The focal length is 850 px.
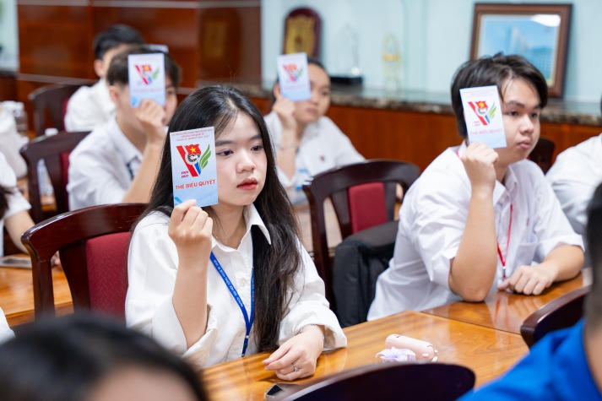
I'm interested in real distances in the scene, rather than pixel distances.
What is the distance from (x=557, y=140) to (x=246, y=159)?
2669mm

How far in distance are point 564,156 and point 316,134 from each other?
4.78 feet

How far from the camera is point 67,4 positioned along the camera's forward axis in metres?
6.54

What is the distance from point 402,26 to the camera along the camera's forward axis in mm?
5266

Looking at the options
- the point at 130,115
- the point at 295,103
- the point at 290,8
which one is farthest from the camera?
the point at 290,8

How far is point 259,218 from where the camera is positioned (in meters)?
2.01

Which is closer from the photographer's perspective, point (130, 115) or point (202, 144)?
point (202, 144)

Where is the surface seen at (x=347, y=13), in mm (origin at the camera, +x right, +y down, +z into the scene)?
(305, -1229, 5555)

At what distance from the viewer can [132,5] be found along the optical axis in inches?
240

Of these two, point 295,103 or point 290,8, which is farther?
point 290,8

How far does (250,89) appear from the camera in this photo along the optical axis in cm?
549

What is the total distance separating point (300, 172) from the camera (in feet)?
13.1

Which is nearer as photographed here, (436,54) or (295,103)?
(295,103)

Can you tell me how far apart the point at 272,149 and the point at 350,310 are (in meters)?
0.79

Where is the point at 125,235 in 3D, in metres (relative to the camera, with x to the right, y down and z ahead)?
(-0.45, 0.09, 2.17)

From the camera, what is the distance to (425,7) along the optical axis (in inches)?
202

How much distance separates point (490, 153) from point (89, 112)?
3.42 m

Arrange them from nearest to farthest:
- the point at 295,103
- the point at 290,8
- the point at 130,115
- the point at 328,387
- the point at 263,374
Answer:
the point at 328,387
the point at 263,374
the point at 130,115
the point at 295,103
the point at 290,8

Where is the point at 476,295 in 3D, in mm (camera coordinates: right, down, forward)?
(457, 248, 2203)

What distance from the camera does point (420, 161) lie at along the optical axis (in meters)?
4.80

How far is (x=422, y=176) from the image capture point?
2.46 metres

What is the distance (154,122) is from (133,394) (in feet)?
8.19

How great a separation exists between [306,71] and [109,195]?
1.00 m
